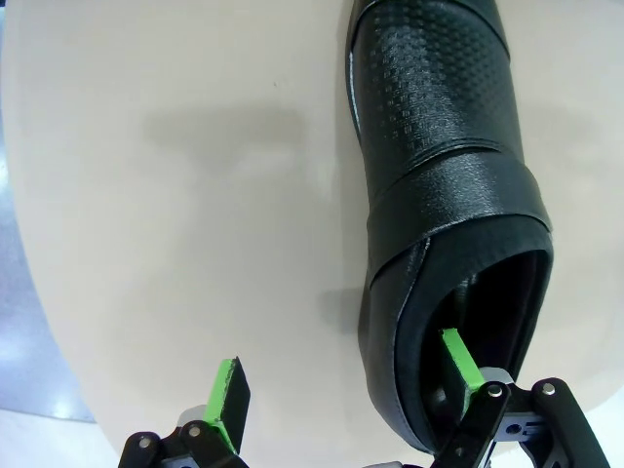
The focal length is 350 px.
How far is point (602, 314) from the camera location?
0.265m

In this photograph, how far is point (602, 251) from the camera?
23.7 cm

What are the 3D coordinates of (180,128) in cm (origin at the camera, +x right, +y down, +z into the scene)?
(-6.8, -5.7, 16.5)

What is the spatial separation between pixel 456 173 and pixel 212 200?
12.4 centimetres

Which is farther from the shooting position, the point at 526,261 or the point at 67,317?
the point at 67,317

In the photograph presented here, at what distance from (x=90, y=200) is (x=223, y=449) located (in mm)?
154

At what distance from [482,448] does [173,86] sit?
0.192 m

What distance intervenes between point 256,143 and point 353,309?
0.113m

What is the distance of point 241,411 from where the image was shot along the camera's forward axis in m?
0.124

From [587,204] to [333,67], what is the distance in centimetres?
21.9

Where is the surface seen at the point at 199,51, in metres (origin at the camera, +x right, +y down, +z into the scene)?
(-0.058, -0.095, 0.154)

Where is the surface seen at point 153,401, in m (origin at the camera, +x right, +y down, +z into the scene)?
(-0.116, 0.116, 0.219)

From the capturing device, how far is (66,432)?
1.289 m

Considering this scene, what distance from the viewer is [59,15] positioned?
13.0 cm

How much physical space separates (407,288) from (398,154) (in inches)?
1.86

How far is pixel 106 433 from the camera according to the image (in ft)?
0.743

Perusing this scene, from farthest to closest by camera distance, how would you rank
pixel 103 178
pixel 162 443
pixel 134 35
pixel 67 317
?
pixel 67 317 → pixel 103 178 → pixel 134 35 → pixel 162 443

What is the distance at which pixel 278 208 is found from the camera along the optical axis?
18.7 centimetres

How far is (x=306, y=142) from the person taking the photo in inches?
6.97

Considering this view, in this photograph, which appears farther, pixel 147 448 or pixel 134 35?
pixel 134 35

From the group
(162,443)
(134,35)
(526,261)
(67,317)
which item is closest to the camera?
(162,443)

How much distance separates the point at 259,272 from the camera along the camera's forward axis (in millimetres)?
197

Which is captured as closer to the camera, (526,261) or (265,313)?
(526,261)
